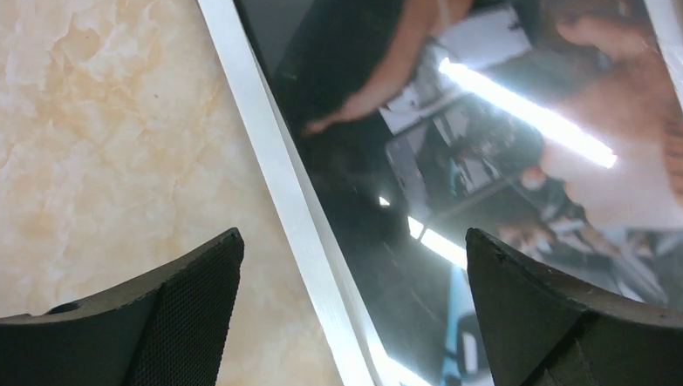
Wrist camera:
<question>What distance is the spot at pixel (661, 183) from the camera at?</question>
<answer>About 26.5 centimetres.</answer>
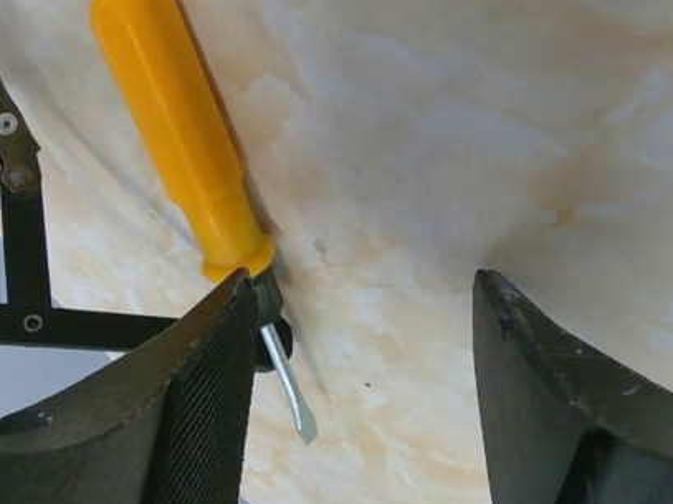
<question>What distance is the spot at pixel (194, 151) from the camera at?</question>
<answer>About 15.9 centimetres.</answer>
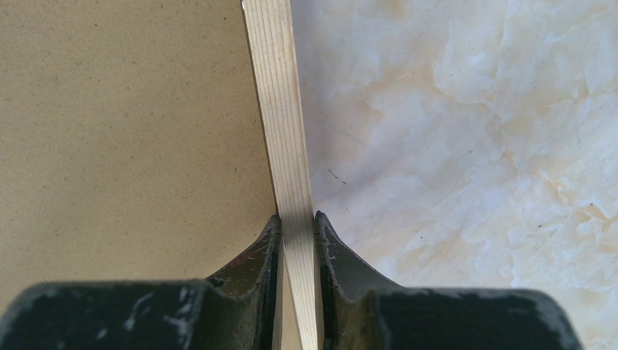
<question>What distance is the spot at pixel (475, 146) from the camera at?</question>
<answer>About 15.6 centimetres.</answer>
